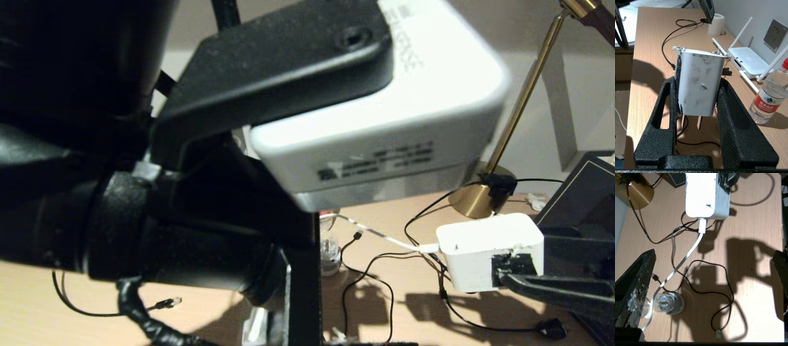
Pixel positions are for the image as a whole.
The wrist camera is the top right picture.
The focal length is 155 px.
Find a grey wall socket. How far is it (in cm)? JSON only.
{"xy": [776, 34], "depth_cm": 64.4}
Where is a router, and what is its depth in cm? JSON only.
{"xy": [747, 60], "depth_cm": 67.7}
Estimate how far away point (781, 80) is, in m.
0.373
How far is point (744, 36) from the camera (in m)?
0.866
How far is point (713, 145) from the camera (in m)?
0.394
